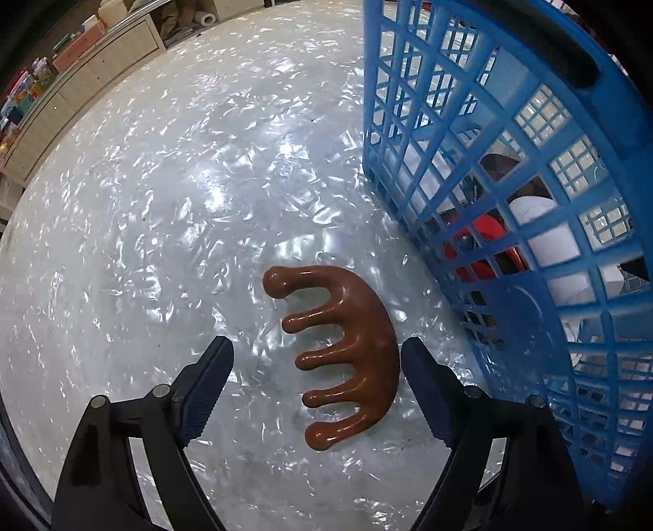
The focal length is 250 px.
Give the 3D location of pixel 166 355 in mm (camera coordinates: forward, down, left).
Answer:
(128, 53, 96)

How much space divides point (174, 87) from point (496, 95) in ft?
0.993

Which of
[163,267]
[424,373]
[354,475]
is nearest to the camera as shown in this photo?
[424,373]

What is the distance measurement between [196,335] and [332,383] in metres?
0.083

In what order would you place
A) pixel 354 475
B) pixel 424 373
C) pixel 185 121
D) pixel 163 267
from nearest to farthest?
pixel 424 373, pixel 354 475, pixel 163 267, pixel 185 121

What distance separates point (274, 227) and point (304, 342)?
0.068m

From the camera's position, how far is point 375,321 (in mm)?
119

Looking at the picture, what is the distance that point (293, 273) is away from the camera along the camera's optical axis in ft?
0.412

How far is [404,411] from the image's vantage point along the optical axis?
122 millimetres

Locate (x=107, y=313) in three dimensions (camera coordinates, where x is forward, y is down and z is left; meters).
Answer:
(0.133, 0.031, 0.157)

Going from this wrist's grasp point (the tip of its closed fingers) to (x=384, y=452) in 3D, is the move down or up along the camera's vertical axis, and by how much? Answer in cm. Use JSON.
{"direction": "down", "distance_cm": 7.3}

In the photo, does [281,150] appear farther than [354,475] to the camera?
Yes

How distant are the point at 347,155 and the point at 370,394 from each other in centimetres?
14.3

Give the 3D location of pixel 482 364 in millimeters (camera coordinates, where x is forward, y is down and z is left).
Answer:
(131, 61, -105)

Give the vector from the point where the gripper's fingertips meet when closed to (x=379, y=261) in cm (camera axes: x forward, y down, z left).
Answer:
(0.8, -4.1, -3.3)

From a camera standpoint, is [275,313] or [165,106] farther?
[165,106]

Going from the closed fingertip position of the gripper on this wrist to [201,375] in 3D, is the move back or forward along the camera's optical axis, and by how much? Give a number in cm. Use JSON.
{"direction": "back", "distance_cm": 5.4}

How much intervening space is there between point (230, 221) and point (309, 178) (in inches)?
2.20

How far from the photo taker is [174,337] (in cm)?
13.1

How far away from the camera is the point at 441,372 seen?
79mm

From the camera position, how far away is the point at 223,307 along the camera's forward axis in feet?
0.440

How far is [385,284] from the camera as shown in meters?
0.137

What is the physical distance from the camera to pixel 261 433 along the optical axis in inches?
4.72

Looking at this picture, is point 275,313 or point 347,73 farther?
point 347,73

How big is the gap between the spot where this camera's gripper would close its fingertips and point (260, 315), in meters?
0.035

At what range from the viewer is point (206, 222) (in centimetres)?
14.4
